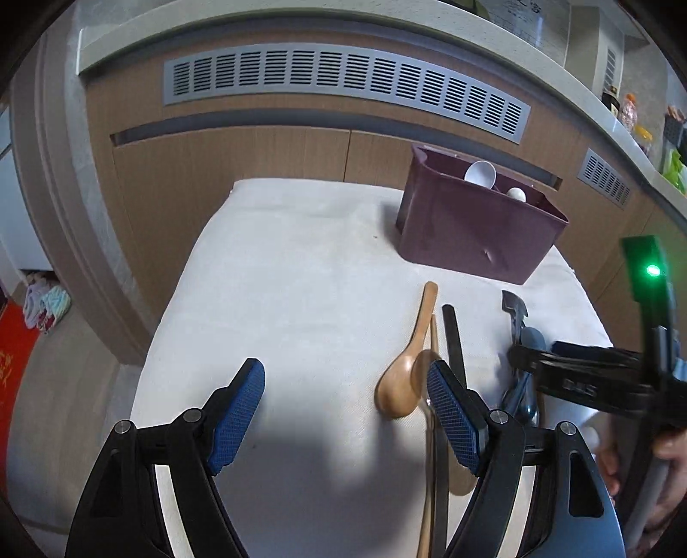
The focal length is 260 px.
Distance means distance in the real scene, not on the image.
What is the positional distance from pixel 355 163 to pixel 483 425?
0.39m

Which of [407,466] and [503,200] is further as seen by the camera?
[503,200]

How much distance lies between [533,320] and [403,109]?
0.33 m

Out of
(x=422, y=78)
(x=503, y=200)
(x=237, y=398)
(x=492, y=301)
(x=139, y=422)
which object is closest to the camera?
(x=237, y=398)

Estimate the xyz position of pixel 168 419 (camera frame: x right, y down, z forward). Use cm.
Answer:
(-11.7, 8.5, 13.1)

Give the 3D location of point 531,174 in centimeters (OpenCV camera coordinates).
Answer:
(35.7, -22.2, 37.6)

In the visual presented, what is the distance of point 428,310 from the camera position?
0.22 meters

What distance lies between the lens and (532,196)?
0.26 metres

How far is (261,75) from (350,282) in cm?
31.4

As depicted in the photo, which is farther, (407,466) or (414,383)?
(414,383)

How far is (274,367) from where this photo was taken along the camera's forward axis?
17.2 cm

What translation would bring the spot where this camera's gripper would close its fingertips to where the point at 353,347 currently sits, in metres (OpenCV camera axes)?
(0.007, 0.008, 0.061)

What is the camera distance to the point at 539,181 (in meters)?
0.38

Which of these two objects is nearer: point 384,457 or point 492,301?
point 384,457

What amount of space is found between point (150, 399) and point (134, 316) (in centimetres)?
54.2

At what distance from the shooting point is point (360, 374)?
17.7 centimetres

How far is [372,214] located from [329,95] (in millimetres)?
185

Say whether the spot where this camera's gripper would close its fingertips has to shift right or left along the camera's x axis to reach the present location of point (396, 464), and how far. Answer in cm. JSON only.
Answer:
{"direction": "right", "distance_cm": 3.2}

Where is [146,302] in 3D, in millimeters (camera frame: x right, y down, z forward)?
(-533, 32, 563)

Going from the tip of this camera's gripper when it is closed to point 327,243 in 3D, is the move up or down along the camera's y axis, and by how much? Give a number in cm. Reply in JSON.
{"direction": "up", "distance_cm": 8.4}

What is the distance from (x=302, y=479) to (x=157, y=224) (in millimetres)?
513

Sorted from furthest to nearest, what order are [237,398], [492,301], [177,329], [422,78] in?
[422,78] → [492,301] → [177,329] → [237,398]

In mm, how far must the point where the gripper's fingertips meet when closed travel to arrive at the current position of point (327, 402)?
49

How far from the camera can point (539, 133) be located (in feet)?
1.01

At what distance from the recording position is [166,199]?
0.38 m

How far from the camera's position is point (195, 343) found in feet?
0.57

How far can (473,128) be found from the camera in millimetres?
323
